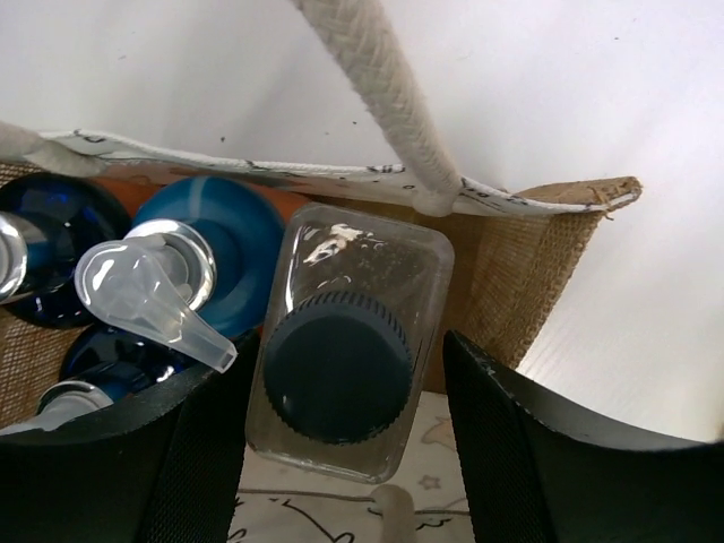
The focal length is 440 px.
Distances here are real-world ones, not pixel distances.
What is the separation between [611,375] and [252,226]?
24.6 centimetres

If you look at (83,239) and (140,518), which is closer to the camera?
(140,518)

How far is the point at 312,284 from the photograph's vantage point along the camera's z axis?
11.4 cm

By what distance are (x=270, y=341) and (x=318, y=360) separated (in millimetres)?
12

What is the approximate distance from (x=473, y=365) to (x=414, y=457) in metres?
0.098

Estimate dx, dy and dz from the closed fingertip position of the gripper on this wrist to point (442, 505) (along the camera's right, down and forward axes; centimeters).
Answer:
(3.3, 6.4, 1.2)

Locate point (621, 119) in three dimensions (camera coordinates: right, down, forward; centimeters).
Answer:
(15.1, -9.1, 25.4)

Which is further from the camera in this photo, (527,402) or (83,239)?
(83,239)

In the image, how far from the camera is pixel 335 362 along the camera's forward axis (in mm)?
95

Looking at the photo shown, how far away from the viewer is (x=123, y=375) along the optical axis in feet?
0.467

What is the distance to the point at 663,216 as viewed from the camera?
0.851 ft

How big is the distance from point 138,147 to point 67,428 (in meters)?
0.085

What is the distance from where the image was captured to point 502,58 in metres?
0.255

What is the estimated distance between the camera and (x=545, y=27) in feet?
0.825

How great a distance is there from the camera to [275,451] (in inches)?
4.88

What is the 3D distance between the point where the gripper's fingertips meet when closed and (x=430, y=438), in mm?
89

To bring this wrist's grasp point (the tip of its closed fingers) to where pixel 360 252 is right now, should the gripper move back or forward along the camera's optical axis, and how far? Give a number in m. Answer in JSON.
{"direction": "back", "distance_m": 0.035}

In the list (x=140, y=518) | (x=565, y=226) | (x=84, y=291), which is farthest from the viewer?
(x=565, y=226)

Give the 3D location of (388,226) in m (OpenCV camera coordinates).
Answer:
(0.007, -0.013, 0.115)

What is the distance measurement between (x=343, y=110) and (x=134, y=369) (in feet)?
0.622

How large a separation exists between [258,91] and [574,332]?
0.244 metres

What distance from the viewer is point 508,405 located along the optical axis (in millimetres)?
86

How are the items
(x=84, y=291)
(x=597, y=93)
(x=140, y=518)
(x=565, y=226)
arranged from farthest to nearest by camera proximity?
(x=597, y=93), (x=565, y=226), (x=84, y=291), (x=140, y=518)

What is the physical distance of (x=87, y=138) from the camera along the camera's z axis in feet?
0.414

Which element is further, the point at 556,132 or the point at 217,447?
the point at 556,132

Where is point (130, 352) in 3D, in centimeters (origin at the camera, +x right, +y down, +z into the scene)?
(-7.7, 2.6, 14.7)

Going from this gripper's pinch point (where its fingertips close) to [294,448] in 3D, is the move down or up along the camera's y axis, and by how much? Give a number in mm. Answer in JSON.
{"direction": "down", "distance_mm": 28}
